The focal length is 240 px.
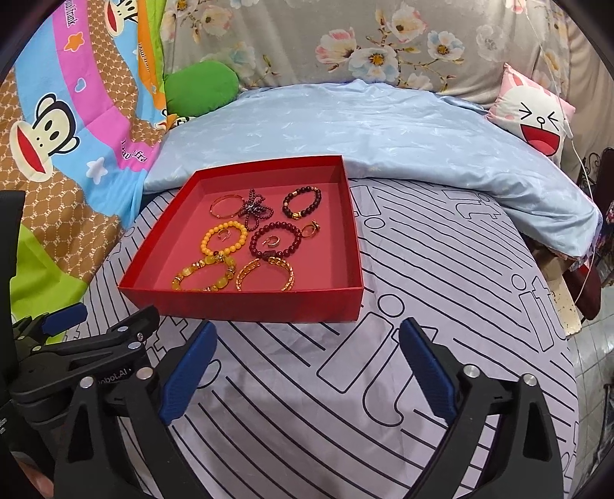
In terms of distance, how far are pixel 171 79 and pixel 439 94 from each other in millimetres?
1177

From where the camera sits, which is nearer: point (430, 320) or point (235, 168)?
point (430, 320)

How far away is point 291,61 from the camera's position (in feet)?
2.542

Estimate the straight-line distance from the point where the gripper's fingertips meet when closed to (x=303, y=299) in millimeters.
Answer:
48

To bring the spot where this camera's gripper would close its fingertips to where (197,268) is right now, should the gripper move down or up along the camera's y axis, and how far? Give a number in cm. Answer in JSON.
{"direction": "up", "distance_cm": 2.5}

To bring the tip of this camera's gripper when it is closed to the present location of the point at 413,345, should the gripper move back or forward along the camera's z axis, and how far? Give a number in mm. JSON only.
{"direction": "back", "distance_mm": 42}

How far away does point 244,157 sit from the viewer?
38.3 cm

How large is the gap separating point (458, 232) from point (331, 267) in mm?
180

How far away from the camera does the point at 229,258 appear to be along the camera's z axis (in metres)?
0.258

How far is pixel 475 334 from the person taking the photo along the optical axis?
0.574ft

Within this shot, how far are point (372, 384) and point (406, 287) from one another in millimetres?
103

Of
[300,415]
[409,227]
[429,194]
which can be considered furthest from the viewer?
[429,194]

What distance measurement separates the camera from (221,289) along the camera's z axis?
23.8 cm

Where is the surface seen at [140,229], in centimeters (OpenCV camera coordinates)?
(-29.3, -5.0, 33.7)

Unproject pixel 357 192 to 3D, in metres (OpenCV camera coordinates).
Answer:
(0.073, -0.097, 0.340)

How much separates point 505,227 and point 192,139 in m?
0.707

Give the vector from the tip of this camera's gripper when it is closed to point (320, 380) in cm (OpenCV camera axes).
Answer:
(0.8, 6.1, 4.2)

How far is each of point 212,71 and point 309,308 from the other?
3.554 ft

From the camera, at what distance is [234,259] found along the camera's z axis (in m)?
0.262

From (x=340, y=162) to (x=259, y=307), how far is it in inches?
9.82

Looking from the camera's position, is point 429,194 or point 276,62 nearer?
point 429,194

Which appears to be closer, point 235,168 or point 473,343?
point 473,343

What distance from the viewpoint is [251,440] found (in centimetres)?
14.0

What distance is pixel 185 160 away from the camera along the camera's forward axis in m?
0.406

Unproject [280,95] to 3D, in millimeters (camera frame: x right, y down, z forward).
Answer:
(-113, -660, 793)

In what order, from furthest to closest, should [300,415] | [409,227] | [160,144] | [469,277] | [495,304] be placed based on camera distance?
[160,144] > [409,227] > [469,277] > [495,304] > [300,415]

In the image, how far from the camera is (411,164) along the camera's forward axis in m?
0.334
